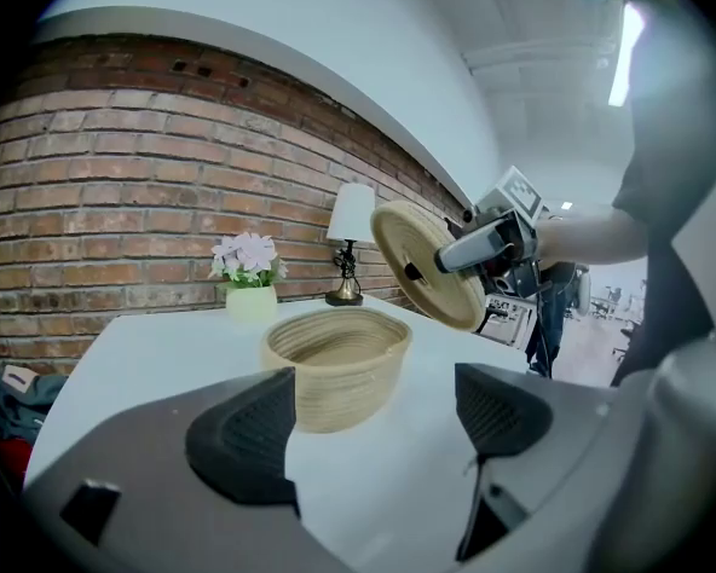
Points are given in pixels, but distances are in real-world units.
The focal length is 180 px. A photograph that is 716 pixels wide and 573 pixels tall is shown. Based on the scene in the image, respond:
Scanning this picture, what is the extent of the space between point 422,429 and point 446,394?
8.3cm

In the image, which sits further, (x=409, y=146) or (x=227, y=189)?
(x=409, y=146)

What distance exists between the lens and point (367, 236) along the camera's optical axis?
0.549m

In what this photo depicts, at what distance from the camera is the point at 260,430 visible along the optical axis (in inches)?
2.29

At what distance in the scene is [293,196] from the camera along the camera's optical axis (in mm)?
502

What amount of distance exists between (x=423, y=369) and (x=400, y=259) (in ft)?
0.660

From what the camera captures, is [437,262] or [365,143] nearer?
[437,262]

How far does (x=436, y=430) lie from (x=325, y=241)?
59.1 centimetres

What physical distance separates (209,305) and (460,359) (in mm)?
618

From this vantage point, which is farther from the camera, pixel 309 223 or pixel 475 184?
pixel 475 184

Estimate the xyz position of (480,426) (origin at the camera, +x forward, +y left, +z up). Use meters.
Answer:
(0.055, -0.049, -0.058)

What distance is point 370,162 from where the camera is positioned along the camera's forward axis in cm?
65.7

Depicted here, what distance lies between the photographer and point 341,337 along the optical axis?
12.03 inches

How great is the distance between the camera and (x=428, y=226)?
0.171 metres

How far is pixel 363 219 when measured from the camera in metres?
0.530

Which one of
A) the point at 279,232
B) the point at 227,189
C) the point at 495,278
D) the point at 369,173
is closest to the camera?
the point at 495,278

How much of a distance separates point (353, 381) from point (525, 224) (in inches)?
9.82

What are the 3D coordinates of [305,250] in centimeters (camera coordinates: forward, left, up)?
(57.8, 17.2, 11.5)

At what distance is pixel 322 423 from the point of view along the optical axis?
0.534 ft

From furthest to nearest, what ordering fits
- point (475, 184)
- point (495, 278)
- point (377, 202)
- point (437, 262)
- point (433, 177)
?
1. point (475, 184)
2. point (433, 177)
3. point (377, 202)
4. point (495, 278)
5. point (437, 262)

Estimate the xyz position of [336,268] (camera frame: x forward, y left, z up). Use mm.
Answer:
(682, 80, 66)

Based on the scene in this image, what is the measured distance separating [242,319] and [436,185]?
125.9 cm

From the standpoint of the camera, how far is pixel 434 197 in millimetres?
1063
